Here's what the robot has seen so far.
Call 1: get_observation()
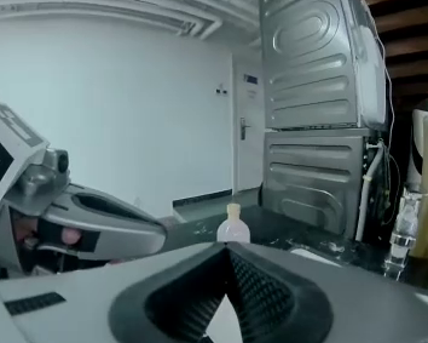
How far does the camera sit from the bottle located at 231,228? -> 0.41 m.
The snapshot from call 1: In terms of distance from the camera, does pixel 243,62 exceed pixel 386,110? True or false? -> True.
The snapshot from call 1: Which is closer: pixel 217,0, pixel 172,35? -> Pixel 217,0.
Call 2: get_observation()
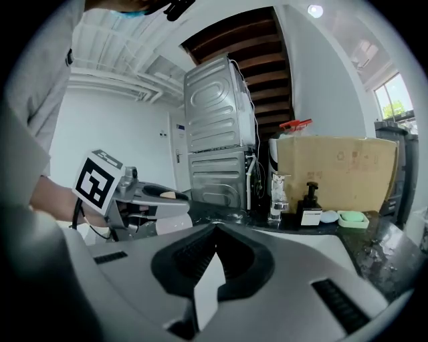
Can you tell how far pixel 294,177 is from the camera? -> 0.30 m.
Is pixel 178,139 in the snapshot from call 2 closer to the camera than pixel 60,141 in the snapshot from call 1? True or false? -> False.
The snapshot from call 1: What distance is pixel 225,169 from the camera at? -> 2.62 m.
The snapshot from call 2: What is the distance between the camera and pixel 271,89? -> 1.27 m.
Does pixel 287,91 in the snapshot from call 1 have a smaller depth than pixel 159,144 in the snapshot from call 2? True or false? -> True.
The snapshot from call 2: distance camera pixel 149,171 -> 1.86 m.
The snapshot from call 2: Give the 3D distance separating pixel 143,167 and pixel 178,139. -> 1.19 m.
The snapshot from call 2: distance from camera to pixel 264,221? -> 0.32 m.
